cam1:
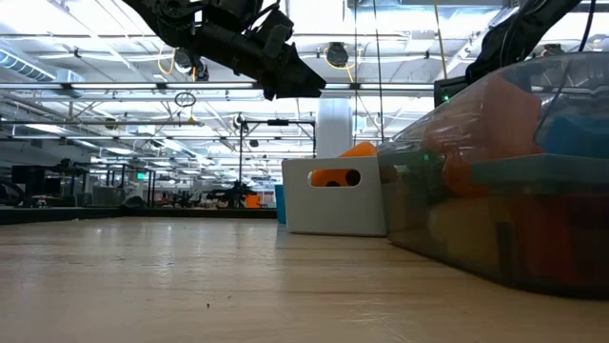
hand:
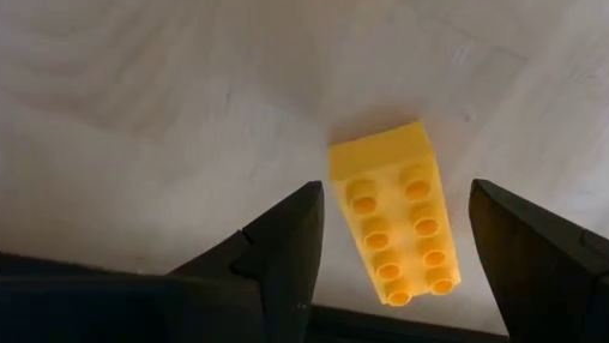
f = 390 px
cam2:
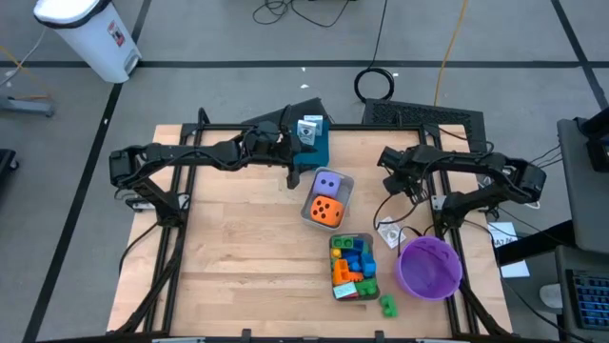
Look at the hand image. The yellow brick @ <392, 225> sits 0.023 meters from the gripper's fingertips.
